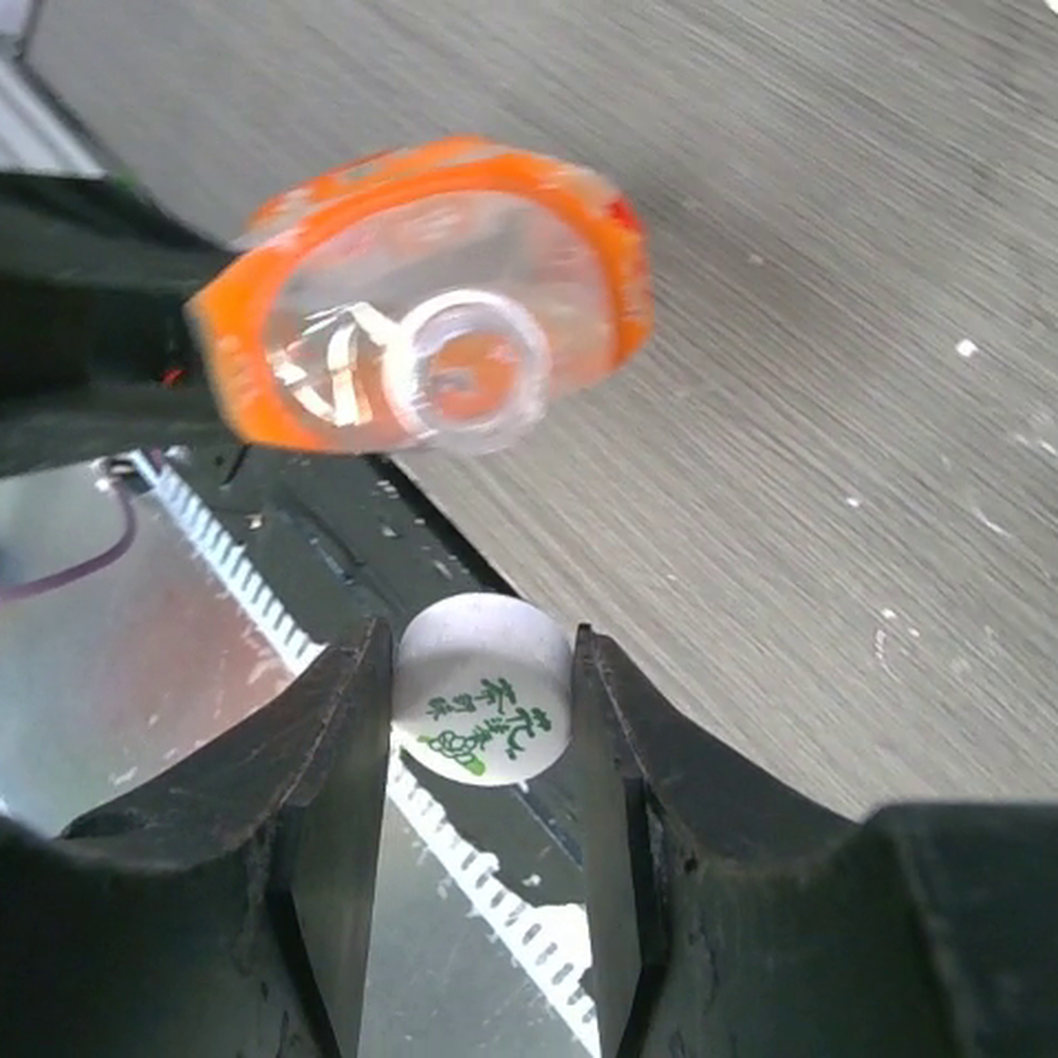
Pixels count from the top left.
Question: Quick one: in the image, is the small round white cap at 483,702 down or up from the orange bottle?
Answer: Down

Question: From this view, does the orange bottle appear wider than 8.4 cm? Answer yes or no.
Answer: Yes

